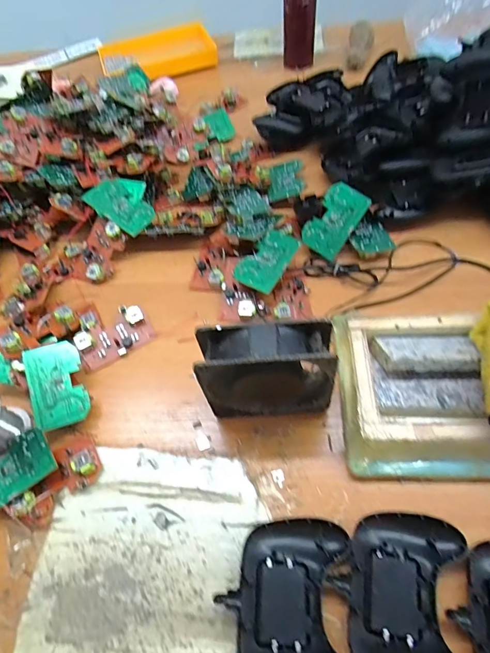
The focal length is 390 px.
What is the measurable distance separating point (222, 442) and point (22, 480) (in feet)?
0.64

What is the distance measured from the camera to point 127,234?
1.759ft

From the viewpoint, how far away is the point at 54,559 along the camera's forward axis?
0.35 metres

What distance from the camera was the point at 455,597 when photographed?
1.008ft

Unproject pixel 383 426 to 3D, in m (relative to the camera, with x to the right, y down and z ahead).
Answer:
(0.126, 0.092, 0.356)

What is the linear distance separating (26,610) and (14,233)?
1.550 ft

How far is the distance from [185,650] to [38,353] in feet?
1.03

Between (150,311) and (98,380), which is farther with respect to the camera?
(150,311)

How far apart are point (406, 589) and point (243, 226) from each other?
0.43 m

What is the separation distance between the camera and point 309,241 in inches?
20.61

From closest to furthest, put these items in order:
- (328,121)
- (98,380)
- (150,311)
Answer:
1. (98,380)
2. (150,311)
3. (328,121)

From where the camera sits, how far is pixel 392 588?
0.32 m

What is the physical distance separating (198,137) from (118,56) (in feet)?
1.32

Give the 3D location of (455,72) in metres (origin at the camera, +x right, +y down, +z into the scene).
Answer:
(0.284, -0.344, 0.527)

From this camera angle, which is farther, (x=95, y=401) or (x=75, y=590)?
(x=95, y=401)

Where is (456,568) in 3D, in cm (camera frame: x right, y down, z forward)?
(17.1, 19.7, 31.7)

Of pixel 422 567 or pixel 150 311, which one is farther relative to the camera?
pixel 150 311

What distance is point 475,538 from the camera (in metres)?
0.34

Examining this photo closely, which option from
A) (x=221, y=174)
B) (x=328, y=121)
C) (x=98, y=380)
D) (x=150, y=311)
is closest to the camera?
(x=98, y=380)

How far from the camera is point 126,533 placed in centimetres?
36.1

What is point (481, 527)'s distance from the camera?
13.64 inches

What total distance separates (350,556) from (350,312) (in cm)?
23.3

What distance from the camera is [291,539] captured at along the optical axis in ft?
1.11
